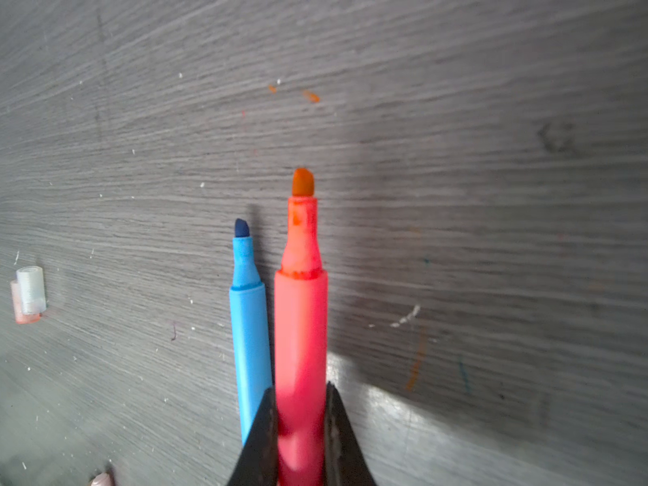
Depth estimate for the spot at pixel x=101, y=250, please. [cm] The spot at pixel x=101, y=250 sits about 16.3 cm away.
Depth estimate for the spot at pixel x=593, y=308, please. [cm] The spot at pixel x=593, y=308 sits about 7.7 cm away.
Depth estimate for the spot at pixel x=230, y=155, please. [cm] The spot at pixel x=230, y=155 sits about 11.3 cm away.
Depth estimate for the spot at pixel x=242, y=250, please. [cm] The spot at pixel x=242, y=250 sits about 10.6 cm away.
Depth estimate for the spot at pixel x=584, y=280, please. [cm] The spot at pixel x=584, y=280 sits about 7.7 cm away.
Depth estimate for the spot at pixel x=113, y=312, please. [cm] The spot at pixel x=113, y=312 sits about 16.8 cm away.
